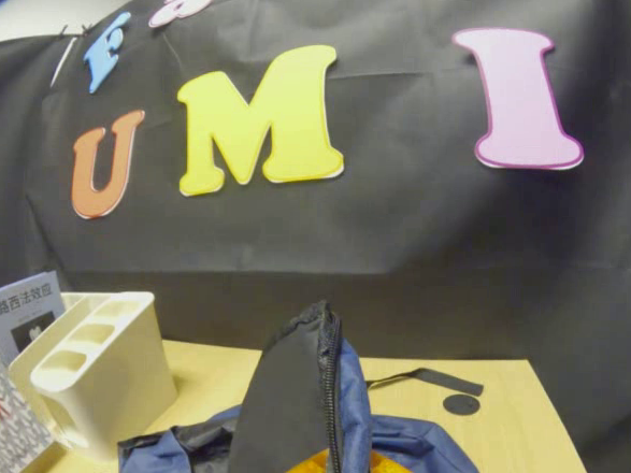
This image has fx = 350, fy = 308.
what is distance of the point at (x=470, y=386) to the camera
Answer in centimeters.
about 47 centimeters
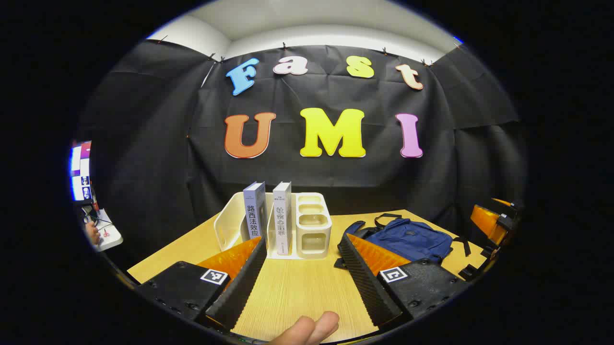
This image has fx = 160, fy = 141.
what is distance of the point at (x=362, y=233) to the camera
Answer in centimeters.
about 47 centimeters
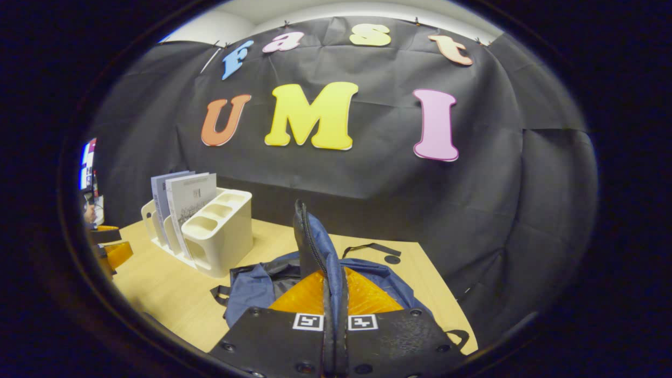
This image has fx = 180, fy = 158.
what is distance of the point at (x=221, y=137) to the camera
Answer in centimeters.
about 74 centimeters
